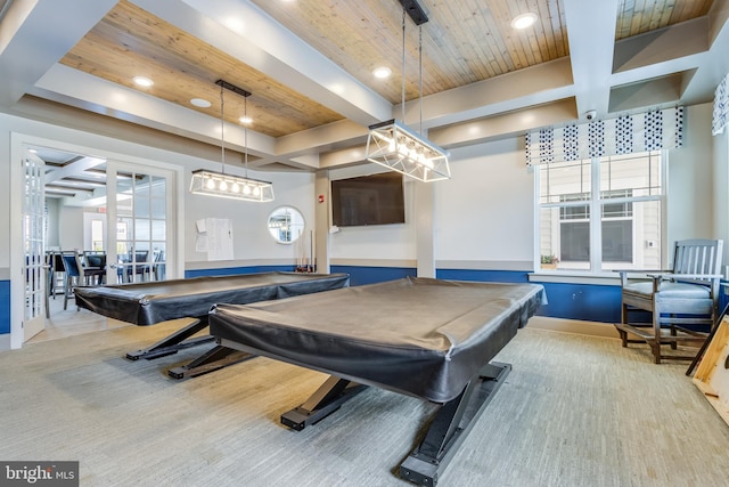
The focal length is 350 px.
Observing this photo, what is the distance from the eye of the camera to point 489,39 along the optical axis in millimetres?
3004

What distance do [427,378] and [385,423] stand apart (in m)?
1.16

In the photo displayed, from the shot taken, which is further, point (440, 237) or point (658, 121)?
point (440, 237)

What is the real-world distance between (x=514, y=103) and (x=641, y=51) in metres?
1.07

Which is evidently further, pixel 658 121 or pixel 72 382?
pixel 658 121

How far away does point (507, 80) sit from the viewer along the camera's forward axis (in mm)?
3617

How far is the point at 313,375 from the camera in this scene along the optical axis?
298cm

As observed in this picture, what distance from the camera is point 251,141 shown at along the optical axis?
5.24 metres

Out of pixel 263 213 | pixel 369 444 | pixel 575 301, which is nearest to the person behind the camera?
pixel 369 444

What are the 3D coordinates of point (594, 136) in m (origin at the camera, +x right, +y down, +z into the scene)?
(2.74, -1.28, 4.15)

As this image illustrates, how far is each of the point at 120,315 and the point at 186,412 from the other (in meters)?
0.89

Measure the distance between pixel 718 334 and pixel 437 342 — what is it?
2991 mm

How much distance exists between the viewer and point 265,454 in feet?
6.05

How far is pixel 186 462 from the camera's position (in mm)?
1767

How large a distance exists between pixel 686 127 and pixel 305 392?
4.70 meters

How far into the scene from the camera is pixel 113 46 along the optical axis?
3004 millimetres

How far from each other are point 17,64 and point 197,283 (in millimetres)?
2262

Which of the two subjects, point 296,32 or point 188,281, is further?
point 188,281

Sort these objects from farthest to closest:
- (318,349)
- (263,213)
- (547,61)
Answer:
(263,213) → (547,61) → (318,349)

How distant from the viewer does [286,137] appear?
548 cm

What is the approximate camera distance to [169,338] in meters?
3.40

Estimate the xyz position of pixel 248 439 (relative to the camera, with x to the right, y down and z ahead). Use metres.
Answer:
(-0.66, 1.12, 1.99)

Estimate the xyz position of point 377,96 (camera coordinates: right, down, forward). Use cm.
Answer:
(15, -171, 405)
